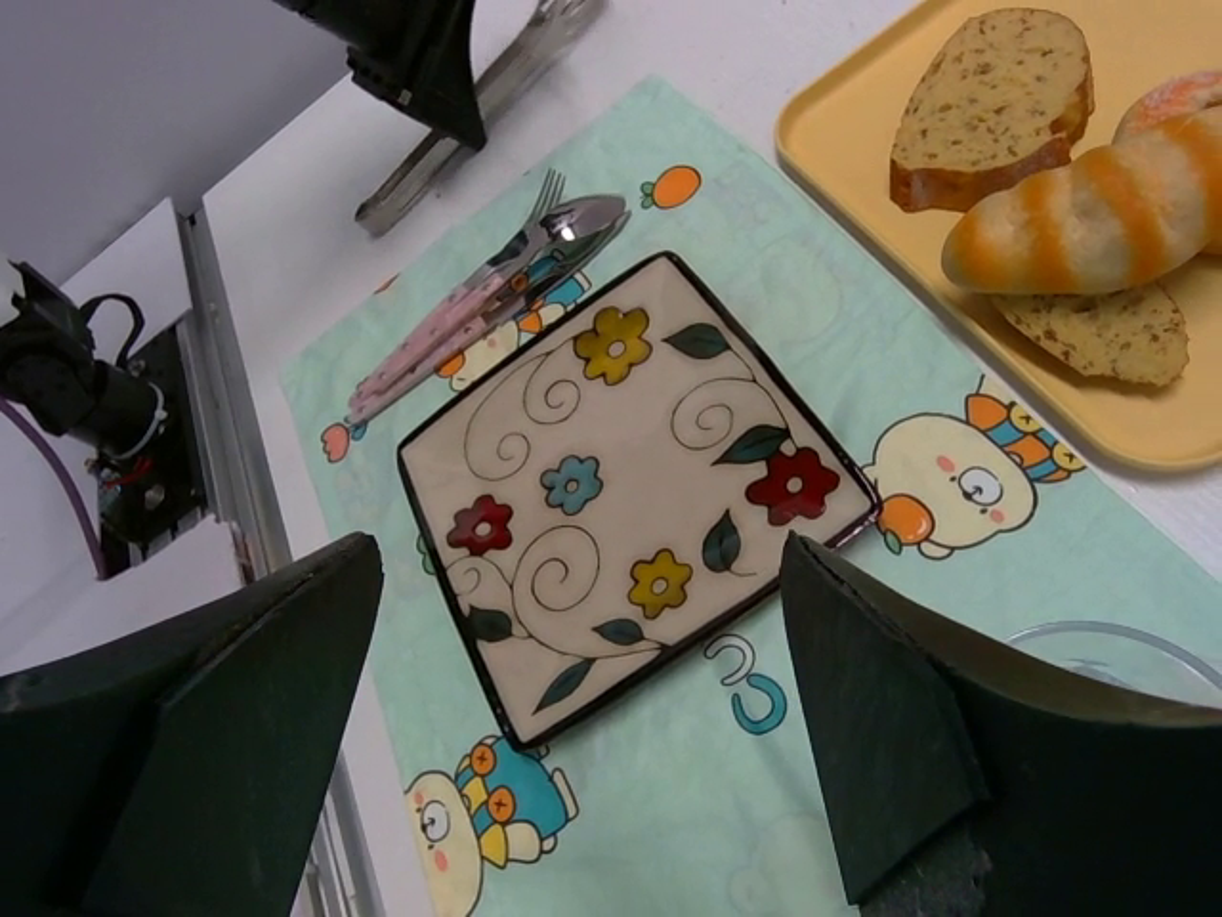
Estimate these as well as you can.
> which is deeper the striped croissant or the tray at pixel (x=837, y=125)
The tray
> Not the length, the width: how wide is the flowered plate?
209 millimetres
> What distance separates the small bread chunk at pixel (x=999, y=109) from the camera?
377 millimetres
